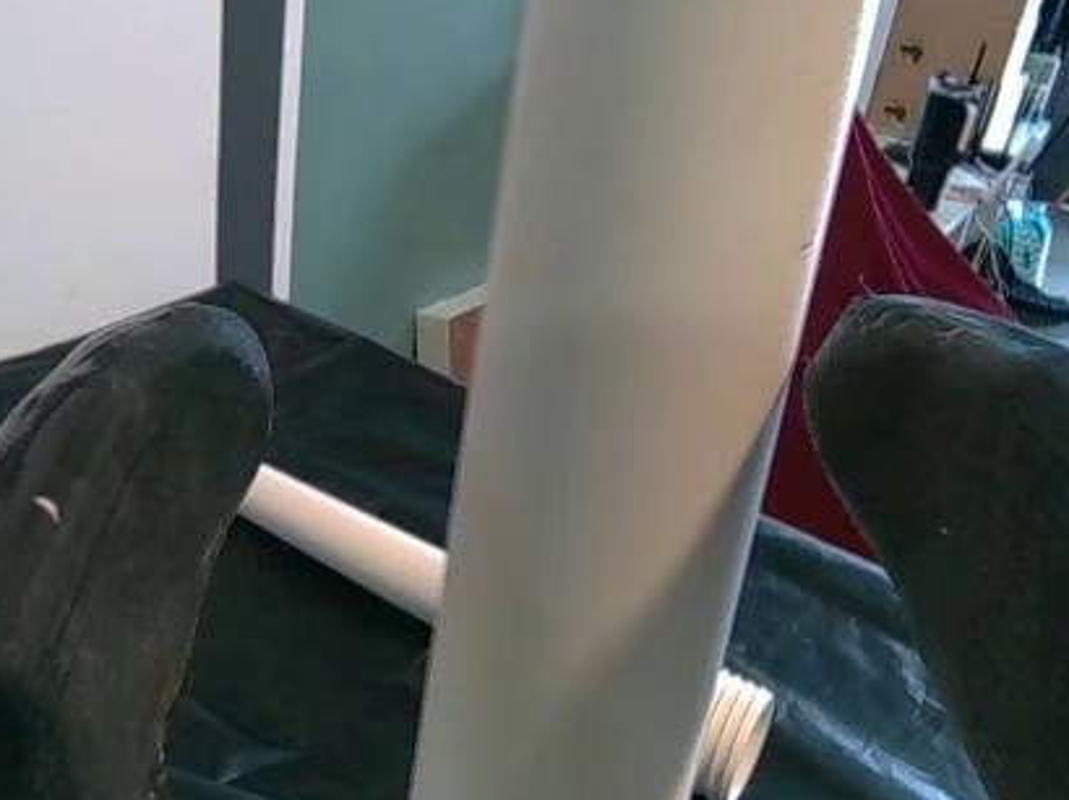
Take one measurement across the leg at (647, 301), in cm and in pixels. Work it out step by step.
True size ≈ 2.7 cm
Endpoints: (489, 277), (798, 325)
Size in pixels = √((798 - 489)² + (325 - 277)²) = 313 px
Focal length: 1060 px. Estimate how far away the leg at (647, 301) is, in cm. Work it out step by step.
Distance from the camera = focal length × true size / size in pixels = 1060 × 2.7 / 313 = 9.1 cm
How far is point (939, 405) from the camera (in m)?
0.081
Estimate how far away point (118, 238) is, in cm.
85.6
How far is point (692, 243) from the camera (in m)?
0.088
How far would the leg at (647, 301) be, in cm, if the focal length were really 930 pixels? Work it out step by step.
Distance from the camera = focal length × true size / size in pixels = 930 × 2.7 / 313 = 8.0 cm
